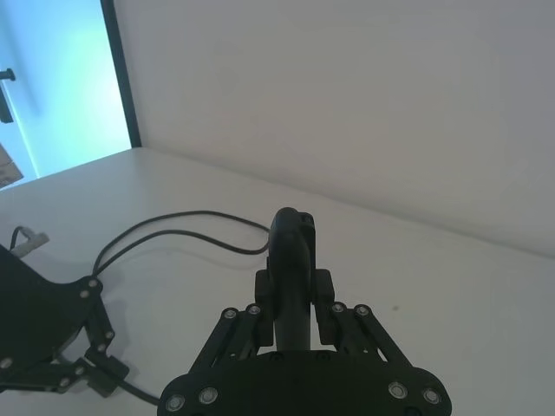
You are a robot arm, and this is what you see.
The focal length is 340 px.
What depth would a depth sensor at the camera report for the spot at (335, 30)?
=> Roughly 47.7 centimetres from the viewpoint.
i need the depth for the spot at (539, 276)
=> Approximately 42.5 centimetres.
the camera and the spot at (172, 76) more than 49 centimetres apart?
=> yes
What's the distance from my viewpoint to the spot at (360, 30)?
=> It's 45.9 centimetres away.
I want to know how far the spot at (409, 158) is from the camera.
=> Close to 51.0 centimetres.
